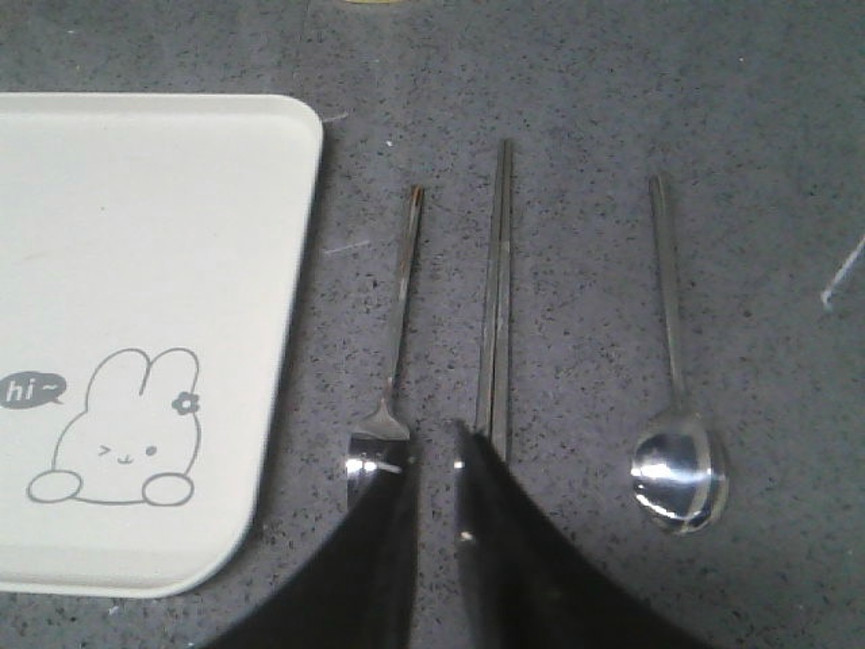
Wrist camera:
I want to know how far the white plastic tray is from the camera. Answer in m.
about 0.339 m
